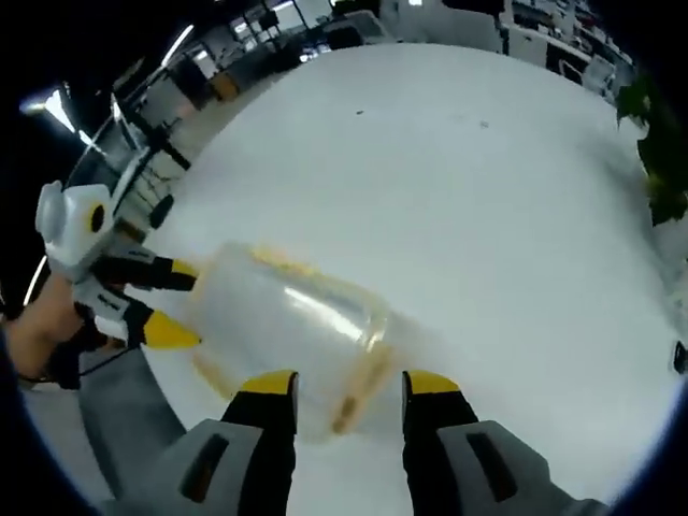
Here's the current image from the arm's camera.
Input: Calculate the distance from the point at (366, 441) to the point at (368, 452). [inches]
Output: I'd say 0.5 in.
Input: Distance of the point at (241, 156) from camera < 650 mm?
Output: Yes
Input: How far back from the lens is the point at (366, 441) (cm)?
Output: About 15.6 cm.
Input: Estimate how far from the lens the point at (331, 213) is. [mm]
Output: Its depth is about 261 mm.
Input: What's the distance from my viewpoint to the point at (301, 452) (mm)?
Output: Roughly 164 mm.
